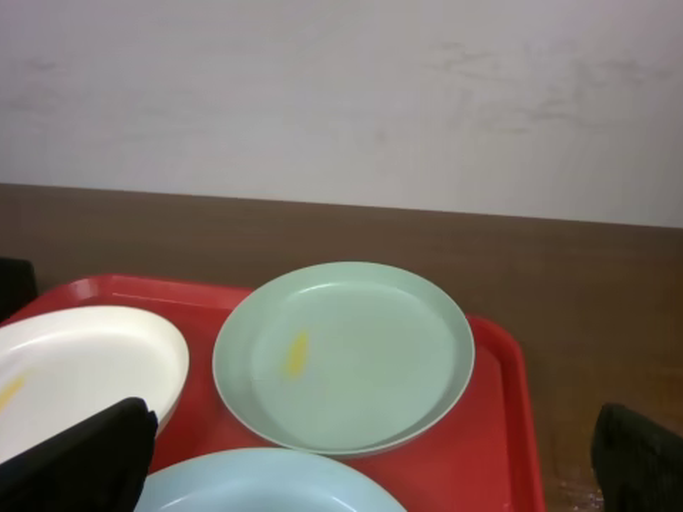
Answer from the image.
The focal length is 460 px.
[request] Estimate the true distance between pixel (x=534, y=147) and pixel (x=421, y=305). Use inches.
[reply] 11.5 in.
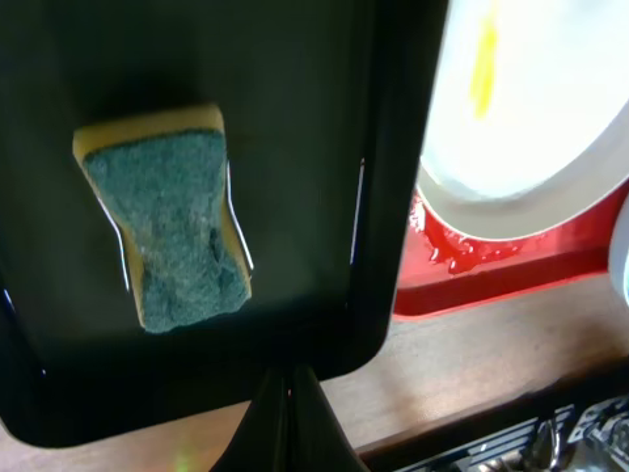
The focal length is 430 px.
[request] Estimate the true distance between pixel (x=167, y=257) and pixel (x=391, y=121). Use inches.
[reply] 4.5 in.
